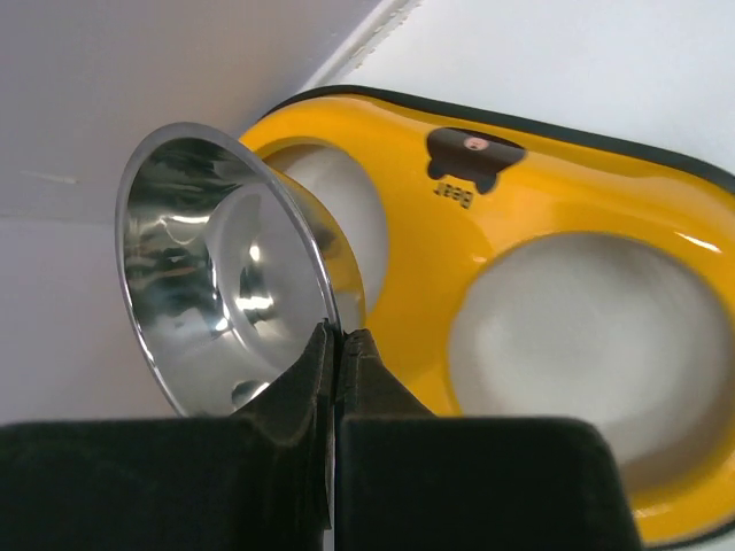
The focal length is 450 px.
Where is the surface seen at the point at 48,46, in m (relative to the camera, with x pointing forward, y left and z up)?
(0.205, 0.148, 0.108)

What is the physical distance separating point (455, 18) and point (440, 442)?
0.291 meters

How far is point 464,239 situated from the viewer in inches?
8.64

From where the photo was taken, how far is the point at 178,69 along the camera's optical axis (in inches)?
9.98

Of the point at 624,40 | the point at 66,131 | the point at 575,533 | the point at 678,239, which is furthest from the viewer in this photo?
the point at 66,131

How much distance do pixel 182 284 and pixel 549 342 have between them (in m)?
0.193

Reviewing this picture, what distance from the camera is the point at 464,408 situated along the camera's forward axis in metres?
0.240

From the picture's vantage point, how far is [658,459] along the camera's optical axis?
0.225 metres

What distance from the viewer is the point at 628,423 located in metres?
0.235

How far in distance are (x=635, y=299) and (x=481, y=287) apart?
78 millimetres

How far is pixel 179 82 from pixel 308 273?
0.536 feet

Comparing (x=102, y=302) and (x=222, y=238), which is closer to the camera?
(x=222, y=238)

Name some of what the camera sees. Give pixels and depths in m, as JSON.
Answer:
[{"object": "steel bowl", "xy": [219, 264], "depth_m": 0.204}]

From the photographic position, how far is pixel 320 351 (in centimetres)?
11.6

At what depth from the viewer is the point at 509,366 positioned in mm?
257

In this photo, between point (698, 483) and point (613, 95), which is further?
point (613, 95)

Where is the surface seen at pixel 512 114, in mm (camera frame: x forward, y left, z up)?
(253, -80, 94)

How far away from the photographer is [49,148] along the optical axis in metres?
0.254
